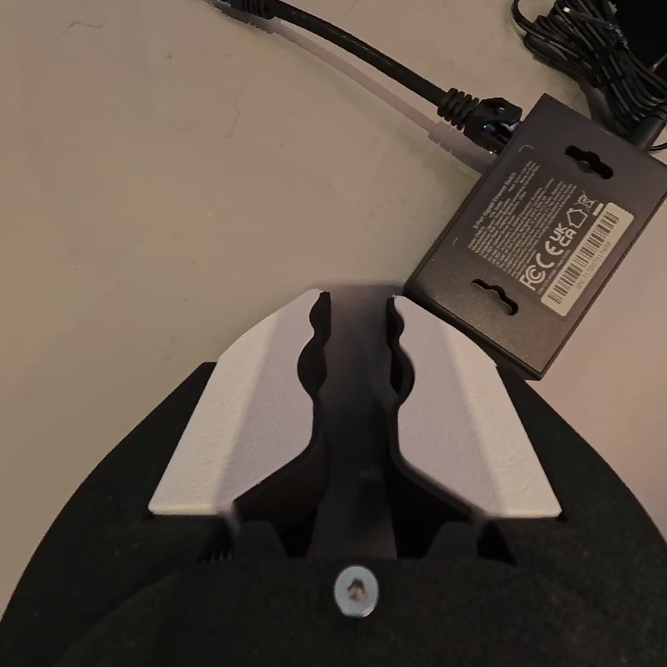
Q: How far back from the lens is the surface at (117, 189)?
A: 0.159 meters
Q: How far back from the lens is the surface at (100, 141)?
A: 0.164 meters
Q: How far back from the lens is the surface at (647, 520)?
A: 0.058 meters
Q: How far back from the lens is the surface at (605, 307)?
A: 0.141 meters
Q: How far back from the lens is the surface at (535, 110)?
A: 0.122 meters
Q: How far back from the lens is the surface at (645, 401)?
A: 0.134 meters
